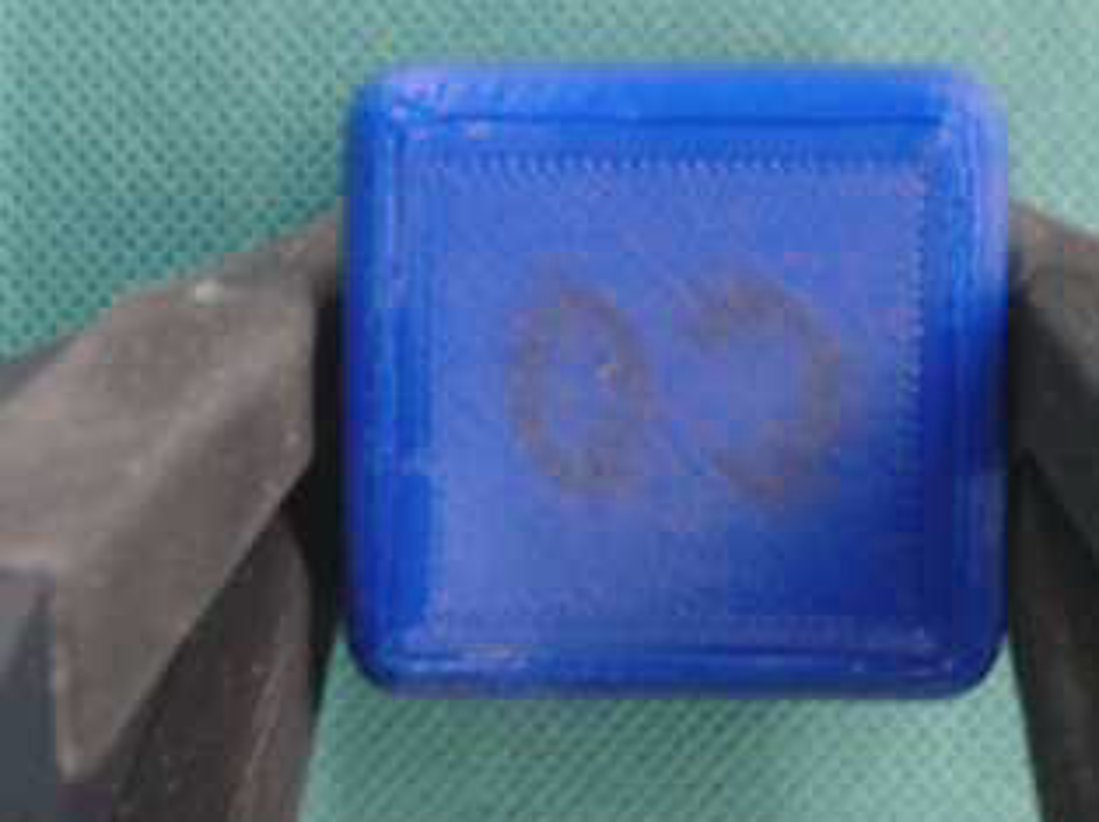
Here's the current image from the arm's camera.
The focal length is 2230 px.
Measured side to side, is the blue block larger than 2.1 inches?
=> No.
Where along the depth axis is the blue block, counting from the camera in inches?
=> Approximately 5.2 inches.
